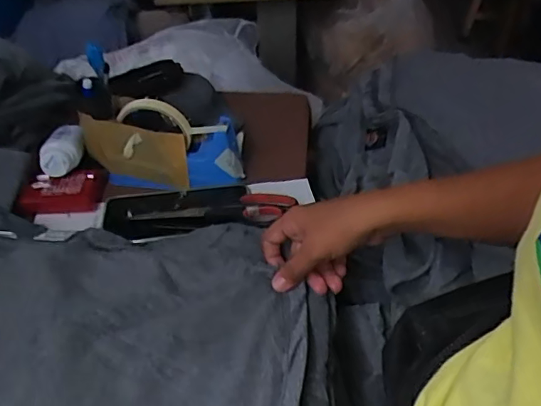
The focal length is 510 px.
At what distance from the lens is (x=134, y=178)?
0.623m

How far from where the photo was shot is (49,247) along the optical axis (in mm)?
499

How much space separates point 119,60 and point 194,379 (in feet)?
2.224

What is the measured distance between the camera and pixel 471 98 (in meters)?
0.734

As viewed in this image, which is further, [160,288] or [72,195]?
[72,195]

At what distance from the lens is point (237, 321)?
43.8 centimetres

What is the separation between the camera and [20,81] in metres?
0.672

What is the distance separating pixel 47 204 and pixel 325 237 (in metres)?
0.336

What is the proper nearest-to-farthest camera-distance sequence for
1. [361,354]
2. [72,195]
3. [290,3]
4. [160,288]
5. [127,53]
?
[160,288]
[361,354]
[72,195]
[127,53]
[290,3]

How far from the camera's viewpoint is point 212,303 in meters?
0.450

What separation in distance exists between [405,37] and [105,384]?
117.0cm

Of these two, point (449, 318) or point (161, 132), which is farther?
point (161, 132)

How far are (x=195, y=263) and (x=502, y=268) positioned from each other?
29.4cm

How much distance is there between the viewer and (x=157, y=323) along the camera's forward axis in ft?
1.398

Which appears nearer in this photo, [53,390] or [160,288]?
[53,390]

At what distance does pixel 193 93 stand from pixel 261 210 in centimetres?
23.1

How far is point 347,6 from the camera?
124.5cm

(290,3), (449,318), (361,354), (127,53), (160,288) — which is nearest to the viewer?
(449,318)

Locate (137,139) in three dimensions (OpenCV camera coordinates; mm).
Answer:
(-150, -72, 577)

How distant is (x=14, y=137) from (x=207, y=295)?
1.298 ft

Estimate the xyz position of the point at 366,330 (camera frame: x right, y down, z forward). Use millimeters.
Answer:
(100, 132, 529)

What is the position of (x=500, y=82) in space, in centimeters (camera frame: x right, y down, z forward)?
(33.6, -17.5, 74.8)

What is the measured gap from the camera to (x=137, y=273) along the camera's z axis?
1.500 ft
